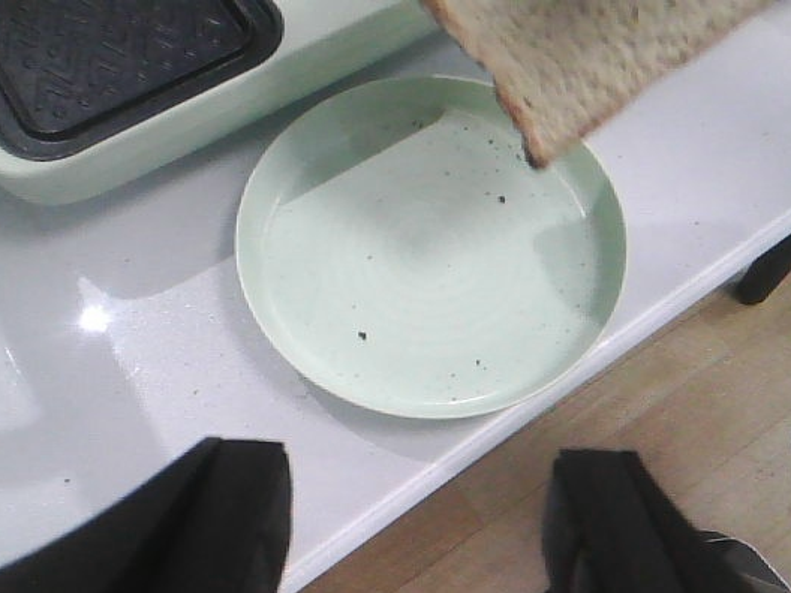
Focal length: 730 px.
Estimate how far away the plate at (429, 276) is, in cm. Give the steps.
Physical size ~ 18.1 cm
Edges: (267, 149), (585, 351)
Size in pixels = sqrt((585 - 267)**2 + (351 - 149)**2) = 377 px
Distance from the camera = focal length * physical size / size in pixels = 730 * 18.1 / 377 = 35.0 cm
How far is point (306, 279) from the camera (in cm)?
35.3
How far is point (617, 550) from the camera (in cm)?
8.8
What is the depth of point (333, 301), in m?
0.35
